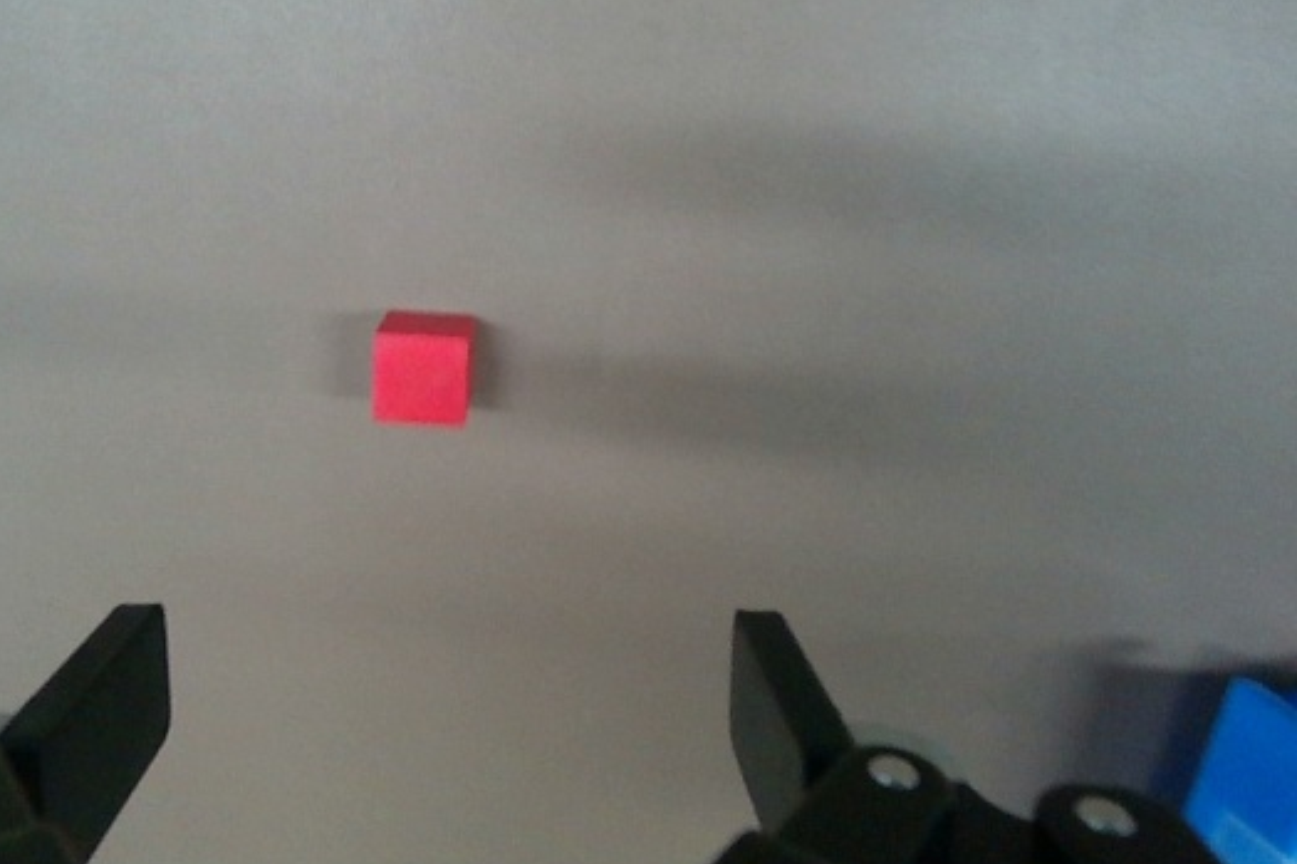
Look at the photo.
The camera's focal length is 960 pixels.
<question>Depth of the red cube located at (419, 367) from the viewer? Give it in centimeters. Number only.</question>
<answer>34.4</answer>
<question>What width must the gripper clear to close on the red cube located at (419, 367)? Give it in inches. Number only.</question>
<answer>1.4</answer>
